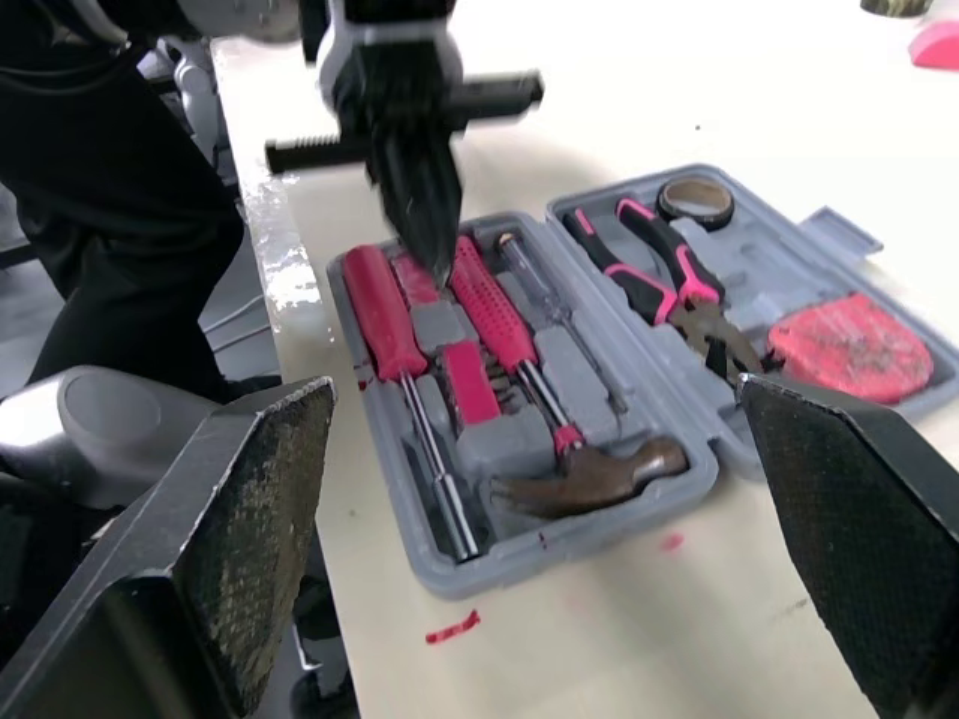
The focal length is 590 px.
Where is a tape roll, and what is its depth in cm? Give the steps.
Pixel: (696, 199)
Edges: (659, 189), (733, 210)
Apparent size = √((733 − 659)² + (210 − 189)²) = 77 px
True size ≈ 4.3 cm
Distance from the camera = focal length × true size ÷ apparent size = 590 × 4.3 ÷ 77 = 32.9 cm
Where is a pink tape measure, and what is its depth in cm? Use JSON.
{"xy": [848, 337], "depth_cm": 25.7}
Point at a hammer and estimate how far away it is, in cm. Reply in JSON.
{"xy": [592, 477], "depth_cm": 22.1}
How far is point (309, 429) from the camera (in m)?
0.088
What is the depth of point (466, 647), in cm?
19.9
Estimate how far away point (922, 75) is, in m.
0.491
